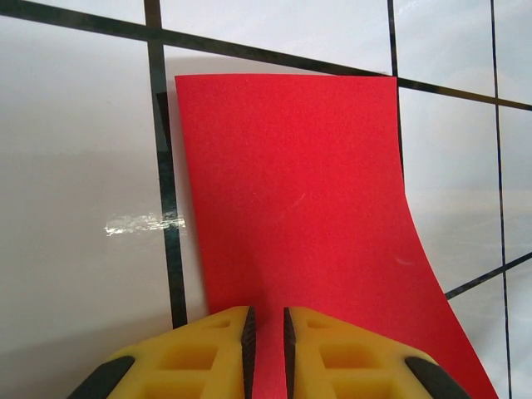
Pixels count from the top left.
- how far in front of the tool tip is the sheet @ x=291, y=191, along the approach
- Still 27 millimetres.
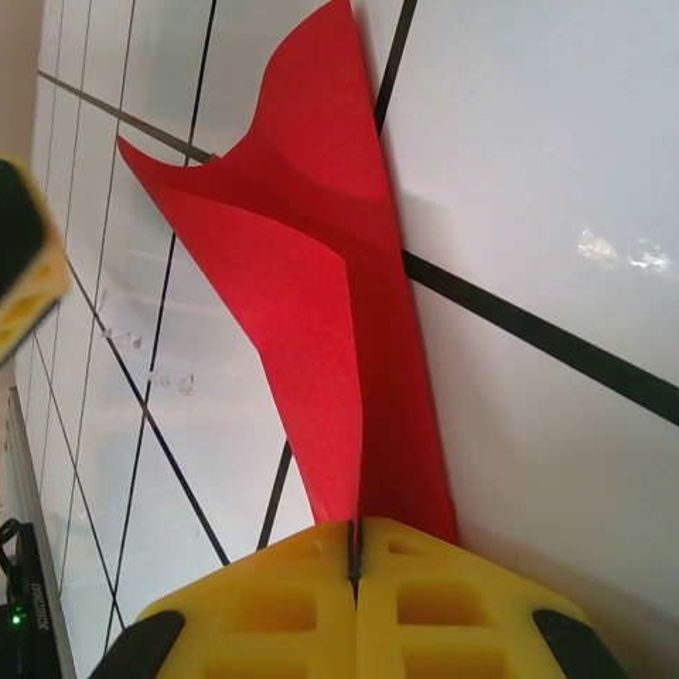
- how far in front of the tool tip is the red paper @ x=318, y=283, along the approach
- Still 38 millimetres.
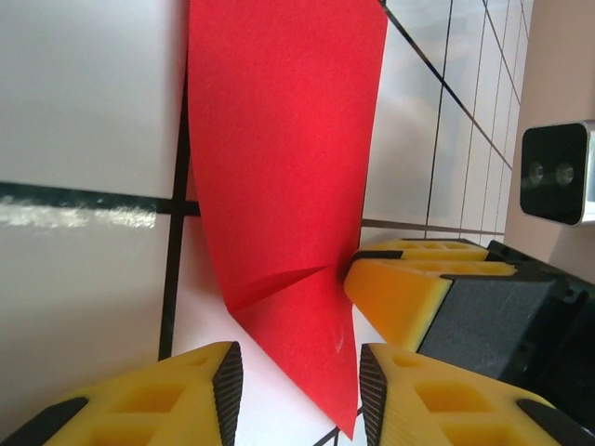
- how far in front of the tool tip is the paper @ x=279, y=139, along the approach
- Still 48 millimetres.
